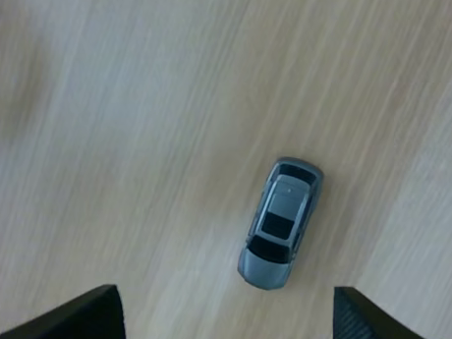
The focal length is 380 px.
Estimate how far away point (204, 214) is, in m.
0.205
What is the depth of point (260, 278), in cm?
19.4
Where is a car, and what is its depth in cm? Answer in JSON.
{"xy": [291, 193], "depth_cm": 18.1}
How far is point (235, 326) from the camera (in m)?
0.213
